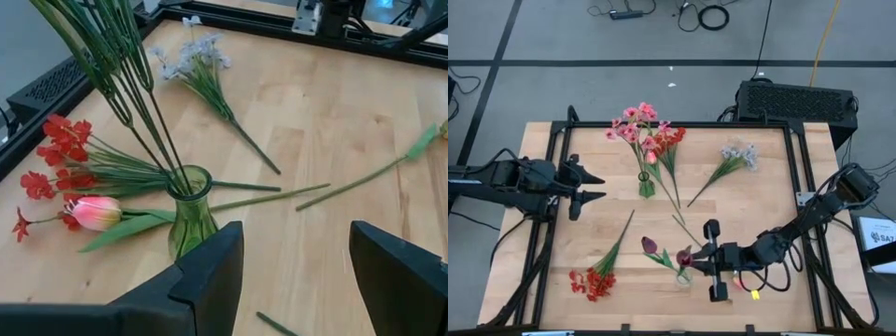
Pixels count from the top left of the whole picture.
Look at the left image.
In the photo, the pink tulip near (x=94, y=212) is found to the left of the gripper.
The gripper's remaining advance to be level with the pink tulip near (x=94, y=212) is 8 inches.
